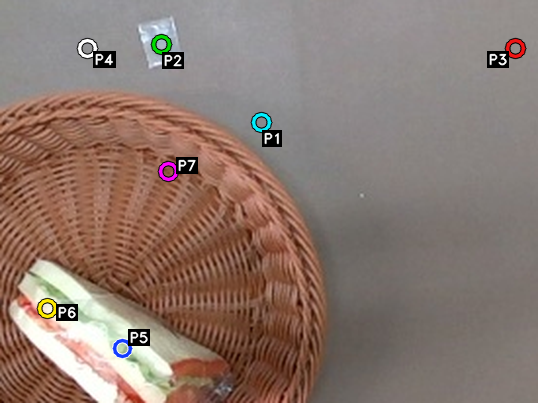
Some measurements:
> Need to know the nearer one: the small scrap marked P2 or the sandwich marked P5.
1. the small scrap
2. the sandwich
2
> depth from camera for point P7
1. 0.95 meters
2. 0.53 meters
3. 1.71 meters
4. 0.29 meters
2
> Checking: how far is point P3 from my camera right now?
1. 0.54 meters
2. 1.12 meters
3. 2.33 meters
1
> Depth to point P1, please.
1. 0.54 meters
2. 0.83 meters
1
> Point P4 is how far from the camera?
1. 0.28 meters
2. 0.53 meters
2
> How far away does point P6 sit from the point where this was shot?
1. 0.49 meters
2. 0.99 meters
1
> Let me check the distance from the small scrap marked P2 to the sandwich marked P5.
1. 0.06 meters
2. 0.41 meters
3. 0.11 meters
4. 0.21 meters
4
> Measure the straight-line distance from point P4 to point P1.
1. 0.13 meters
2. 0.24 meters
1
